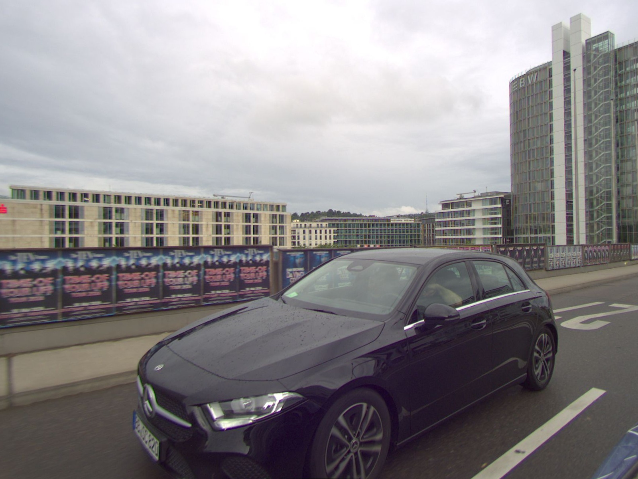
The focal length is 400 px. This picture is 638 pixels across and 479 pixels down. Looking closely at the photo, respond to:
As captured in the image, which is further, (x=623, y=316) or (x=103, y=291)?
(x=623, y=316)

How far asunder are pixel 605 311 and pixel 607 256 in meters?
13.4

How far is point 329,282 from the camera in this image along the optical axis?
4036 millimetres

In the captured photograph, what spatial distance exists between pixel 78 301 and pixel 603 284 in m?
15.2

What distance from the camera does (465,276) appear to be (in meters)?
5.12

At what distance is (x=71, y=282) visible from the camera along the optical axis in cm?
510

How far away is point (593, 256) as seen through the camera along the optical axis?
1767 centimetres

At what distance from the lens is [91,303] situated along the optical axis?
5.22m

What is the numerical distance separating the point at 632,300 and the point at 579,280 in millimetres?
3712

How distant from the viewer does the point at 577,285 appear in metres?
12.5

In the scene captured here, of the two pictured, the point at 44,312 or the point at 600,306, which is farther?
the point at 600,306

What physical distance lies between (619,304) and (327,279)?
8736 mm

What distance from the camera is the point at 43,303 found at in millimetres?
4900

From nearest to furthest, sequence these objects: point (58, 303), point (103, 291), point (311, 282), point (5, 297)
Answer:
point (311, 282), point (5, 297), point (58, 303), point (103, 291)

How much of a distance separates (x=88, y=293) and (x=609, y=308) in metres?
10.1

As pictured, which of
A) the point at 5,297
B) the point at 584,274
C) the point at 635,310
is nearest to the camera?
the point at 5,297

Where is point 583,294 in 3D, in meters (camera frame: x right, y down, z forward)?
(7.38, 1.46, 10.96)

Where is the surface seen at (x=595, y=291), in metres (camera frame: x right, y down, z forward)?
(8.13, 1.46, 11.57)

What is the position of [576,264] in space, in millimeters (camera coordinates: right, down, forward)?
(10682, 986, 16278)

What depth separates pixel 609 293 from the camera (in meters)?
11.0

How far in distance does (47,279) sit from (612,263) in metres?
23.2

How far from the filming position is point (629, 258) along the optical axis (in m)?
21.6
